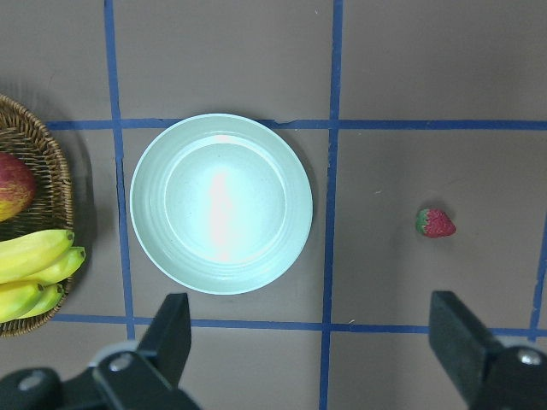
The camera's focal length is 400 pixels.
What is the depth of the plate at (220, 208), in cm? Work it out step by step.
Physical span ≈ 19.4 cm
Edge pixels: (130, 204), (311, 204)
Span in pixels = 311 − 130 = 181 px
Distance from the camera = focal length × physical span / span in pixels = 400 × 19.4 / 181 = 42.9 cm
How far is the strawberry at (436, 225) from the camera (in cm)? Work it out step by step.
Physical span ≈ 2.9 cm
Edge pixels: (436, 209), (436, 237)
Span in pixels = 237 − 209 = 28 px
Distance from the camera = focal length × physical span / span in pixels = 400 × 2.9 / 28 = 41.4 cm
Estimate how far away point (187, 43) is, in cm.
41.7
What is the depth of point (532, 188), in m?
0.425
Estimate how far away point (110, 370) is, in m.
0.096
